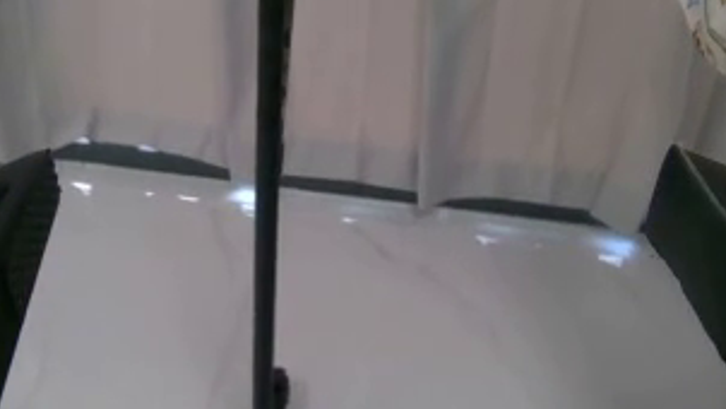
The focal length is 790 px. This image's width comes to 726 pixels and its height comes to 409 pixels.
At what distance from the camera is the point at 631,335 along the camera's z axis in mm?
1408

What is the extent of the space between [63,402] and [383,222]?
2.486 feet

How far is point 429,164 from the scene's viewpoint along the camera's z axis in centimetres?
163.1

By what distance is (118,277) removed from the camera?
1.377 m

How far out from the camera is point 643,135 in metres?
1.591

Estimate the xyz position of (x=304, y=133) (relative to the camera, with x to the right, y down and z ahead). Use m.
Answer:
(-0.130, -0.153, 1.687)

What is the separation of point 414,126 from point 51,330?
83.3 cm

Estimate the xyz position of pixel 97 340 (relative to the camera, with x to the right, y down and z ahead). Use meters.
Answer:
(-0.432, 0.222, 1.235)

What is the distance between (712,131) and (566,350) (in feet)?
1.735

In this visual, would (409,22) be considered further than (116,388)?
Yes

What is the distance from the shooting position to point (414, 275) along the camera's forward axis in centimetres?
149.6

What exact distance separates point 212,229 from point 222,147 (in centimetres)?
22.8

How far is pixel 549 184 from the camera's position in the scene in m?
1.697

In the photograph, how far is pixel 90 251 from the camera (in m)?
1.427

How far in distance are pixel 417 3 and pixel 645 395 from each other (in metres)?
0.817

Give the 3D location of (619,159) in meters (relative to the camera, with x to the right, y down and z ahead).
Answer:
(0.514, -0.090, 1.627)

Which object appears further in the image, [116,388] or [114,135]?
[114,135]

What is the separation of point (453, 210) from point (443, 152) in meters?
0.137

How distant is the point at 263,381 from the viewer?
91.8 cm

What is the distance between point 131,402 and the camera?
1.135 meters
